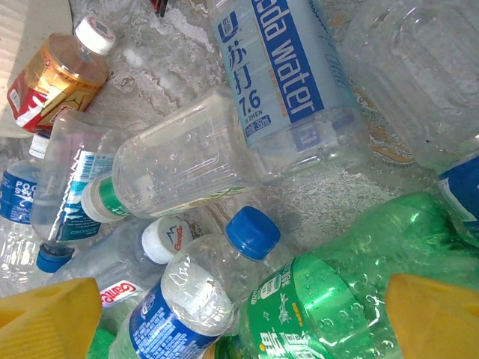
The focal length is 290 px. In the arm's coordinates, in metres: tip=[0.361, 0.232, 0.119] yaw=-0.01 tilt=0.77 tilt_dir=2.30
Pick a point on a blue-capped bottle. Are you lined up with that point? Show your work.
Blue-capped bottle: at (212, 276)
Spot straight below the gripper: (304, 263)
Error right in the image ≈ -0.057 m
Error up in the image ≈ -0.013 m
Image right, in the arm's axes = (cos(yaw), sin(yaw)) = (cos(-0.01), sin(-0.01)) = (1.000, -0.010)
Image up, in the arm's axes = (-sin(yaw), cos(yaw)) = (0.010, 1.000)
Move = error right × image right + error up × image up = -0.057 × (1.000, -0.010) + (-0.013) × (0.010, 1.000) = (-0.057, -0.012) m
New position = tip + move = (0.361, 0.232) + (-0.057, -0.012) = (0.304, 0.220) m
Distance to move = √((-0.057)² + (-0.012)²) = 0.058 m
Lined up (within 0.02 m)? 0.058 ≥ 0.02, so no
